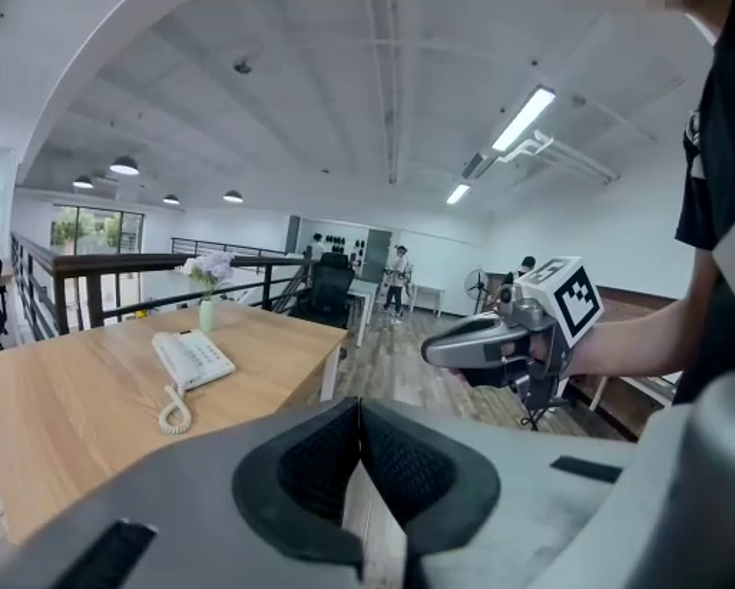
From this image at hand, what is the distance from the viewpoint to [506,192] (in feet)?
13.44

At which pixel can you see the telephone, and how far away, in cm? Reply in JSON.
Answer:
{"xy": [194, 358], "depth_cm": 47.5}

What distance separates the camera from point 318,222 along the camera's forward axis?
5.90 m

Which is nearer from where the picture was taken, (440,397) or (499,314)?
(499,314)

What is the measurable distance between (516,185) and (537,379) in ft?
16.52

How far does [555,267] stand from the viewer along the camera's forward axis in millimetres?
203

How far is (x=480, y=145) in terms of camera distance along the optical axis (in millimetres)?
2995

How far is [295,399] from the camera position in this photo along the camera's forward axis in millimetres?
550

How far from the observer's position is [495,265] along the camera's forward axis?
4851 millimetres

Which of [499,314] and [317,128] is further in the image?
[317,128]

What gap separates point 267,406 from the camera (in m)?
0.45

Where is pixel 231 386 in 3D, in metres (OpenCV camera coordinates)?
(-0.351, 0.240, 0.479)

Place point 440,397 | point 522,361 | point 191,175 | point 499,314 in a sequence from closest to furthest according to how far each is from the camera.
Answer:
1. point 522,361
2. point 499,314
3. point 440,397
4. point 191,175

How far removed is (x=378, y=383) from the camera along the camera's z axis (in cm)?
204.8

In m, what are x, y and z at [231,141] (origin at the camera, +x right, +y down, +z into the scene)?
(-2.995, -3.441, 3.717)

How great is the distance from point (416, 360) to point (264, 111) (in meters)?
4.75

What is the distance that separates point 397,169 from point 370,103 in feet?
6.12

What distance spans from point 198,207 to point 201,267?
6944mm
